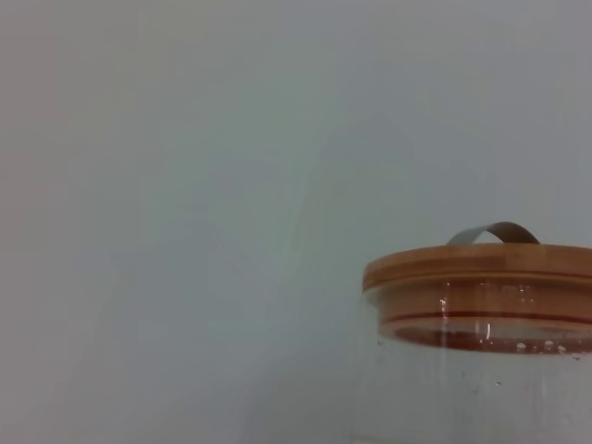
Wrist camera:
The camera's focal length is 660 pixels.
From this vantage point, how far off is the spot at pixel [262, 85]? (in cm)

About 49.3 cm.

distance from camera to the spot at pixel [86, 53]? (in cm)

About 47.6 cm.

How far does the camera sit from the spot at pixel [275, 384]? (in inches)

About 17.1 in.

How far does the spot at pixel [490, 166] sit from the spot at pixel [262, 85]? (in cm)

About 18.1 cm.

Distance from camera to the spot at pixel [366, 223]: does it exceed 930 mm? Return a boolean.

False

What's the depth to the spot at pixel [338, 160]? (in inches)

About 19.1 in.

